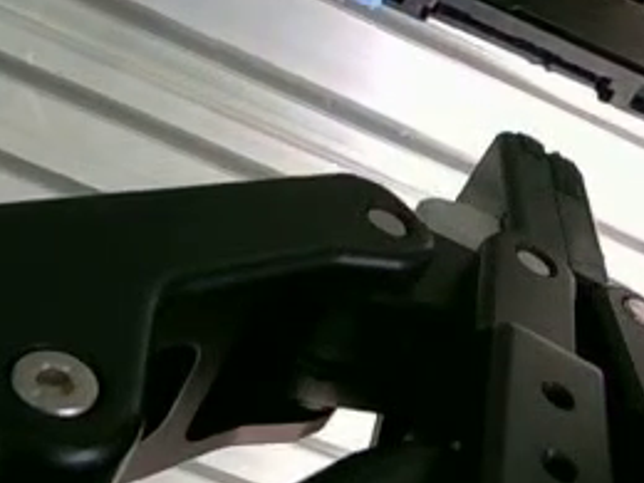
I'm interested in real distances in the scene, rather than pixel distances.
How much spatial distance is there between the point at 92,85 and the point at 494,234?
11.14 inches

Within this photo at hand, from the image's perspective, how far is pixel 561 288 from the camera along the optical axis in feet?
0.38

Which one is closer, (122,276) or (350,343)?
(122,276)

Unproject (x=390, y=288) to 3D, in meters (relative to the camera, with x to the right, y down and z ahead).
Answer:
(0.008, 0.005, 0.109)

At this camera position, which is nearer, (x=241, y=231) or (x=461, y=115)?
(x=241, y=231)

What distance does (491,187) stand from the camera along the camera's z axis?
0.15 m

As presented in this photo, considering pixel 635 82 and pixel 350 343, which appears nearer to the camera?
pixel 350 343

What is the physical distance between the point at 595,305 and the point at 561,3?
8.0 centimetres

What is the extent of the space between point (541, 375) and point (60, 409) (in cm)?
4.4

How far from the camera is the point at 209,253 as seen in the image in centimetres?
9.7

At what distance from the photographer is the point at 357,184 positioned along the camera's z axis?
0.387ft

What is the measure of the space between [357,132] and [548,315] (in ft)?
0.88

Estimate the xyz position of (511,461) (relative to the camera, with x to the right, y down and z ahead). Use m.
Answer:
(0.016, 0.018, 0.080)

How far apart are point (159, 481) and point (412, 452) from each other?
1.348ft

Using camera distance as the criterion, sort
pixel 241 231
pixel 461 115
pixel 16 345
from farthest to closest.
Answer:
pixel 461 115
pixel 241 231
pixel 16 345

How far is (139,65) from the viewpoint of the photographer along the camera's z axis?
37.1 cm

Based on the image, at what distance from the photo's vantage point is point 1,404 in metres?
0.07

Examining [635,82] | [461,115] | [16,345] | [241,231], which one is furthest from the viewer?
[461,115]

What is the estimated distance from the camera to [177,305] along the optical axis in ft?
0.30

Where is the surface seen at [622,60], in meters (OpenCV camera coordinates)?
(0.058, -0.035, 0.184)

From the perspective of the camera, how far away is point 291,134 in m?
0.38

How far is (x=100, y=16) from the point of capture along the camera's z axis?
36.4cm

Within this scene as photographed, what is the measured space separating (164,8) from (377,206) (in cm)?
26.3
